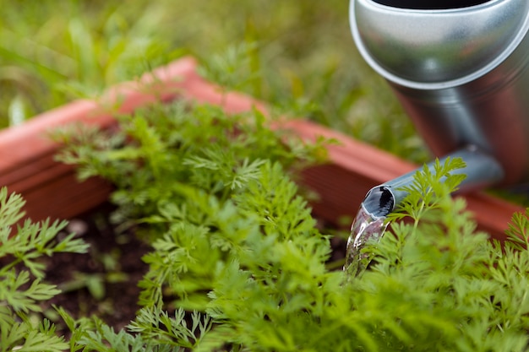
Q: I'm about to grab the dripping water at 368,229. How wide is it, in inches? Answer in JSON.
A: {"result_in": 0.8}
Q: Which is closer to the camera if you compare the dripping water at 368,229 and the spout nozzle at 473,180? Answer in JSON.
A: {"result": "dripping water"}
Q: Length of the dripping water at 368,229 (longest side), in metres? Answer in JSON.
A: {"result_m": 0.064}
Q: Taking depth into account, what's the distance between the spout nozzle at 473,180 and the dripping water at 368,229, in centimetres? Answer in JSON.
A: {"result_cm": 14.2}
